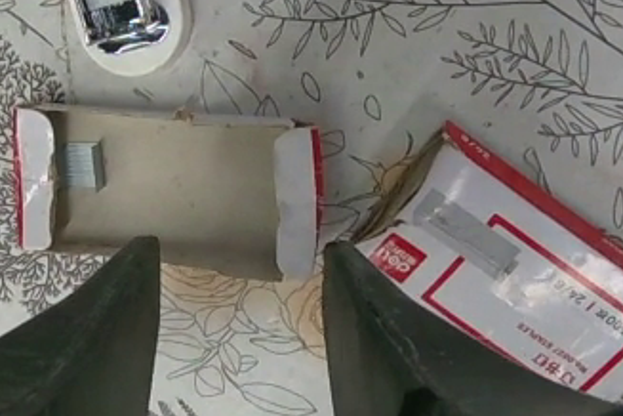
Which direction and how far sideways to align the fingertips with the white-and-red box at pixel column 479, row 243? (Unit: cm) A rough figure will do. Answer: 5 centimetres to the right
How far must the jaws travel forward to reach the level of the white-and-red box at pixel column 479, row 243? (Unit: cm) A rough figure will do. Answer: Around 1 centimetre
